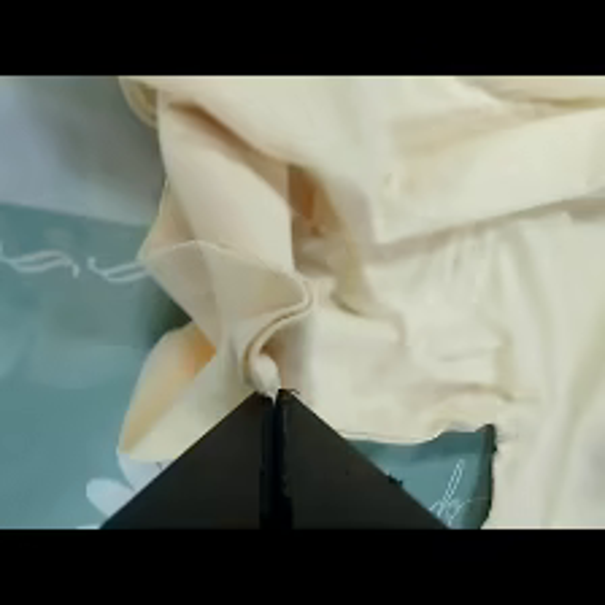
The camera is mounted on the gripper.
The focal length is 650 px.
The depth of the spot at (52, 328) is 248 millimetres.
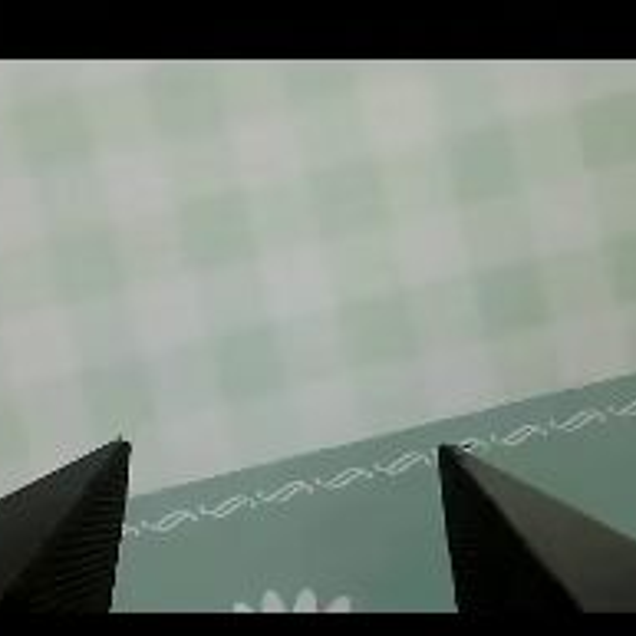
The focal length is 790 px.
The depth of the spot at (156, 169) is 447 millimetres.
